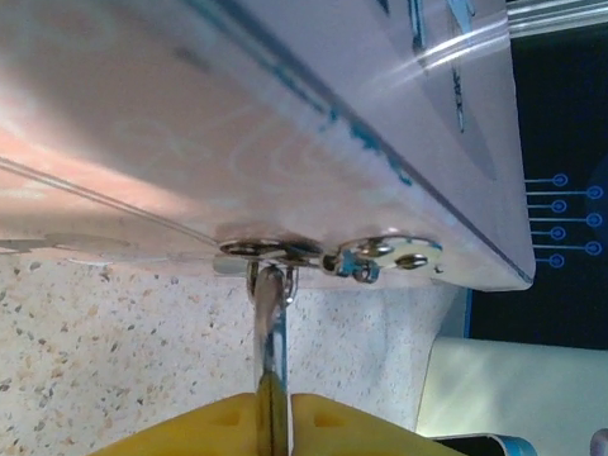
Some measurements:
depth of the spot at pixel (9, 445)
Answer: 12 centimeters
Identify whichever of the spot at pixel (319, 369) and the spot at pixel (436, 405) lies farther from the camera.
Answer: The spot at pixel (436, 405)
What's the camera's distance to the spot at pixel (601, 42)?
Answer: 72 centimeters
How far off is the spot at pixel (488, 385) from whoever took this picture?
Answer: 42 centimeters
